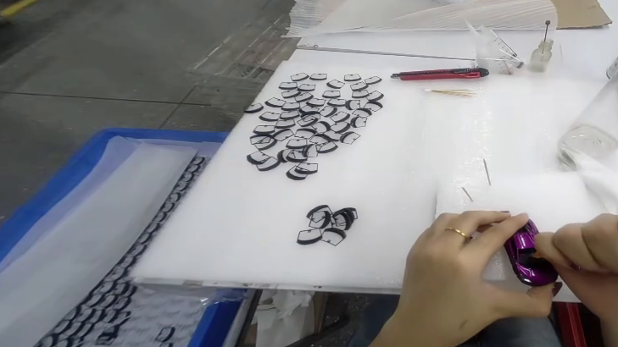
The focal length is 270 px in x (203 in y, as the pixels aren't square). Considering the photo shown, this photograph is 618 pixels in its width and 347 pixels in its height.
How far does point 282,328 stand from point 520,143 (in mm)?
830

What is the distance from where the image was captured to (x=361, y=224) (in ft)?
0.934

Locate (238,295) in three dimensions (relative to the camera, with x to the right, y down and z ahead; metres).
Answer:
(-0.078, 0.203, 0.430)

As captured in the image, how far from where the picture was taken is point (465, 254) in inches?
5.94

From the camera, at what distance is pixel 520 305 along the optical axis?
129mm

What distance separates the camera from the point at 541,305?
12.2cm

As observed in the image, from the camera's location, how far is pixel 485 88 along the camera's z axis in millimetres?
321

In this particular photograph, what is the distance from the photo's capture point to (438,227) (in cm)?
18.9

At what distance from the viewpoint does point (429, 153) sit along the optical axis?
0.299 metres

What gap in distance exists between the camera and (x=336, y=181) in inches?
12.84

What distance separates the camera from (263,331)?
804 mm

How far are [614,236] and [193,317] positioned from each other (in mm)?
632

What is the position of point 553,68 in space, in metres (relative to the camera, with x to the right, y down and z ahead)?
(0.330, -0.218, 0.299)

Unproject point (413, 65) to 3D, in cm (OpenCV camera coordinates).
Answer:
(13.8, -21.8, 39.7)
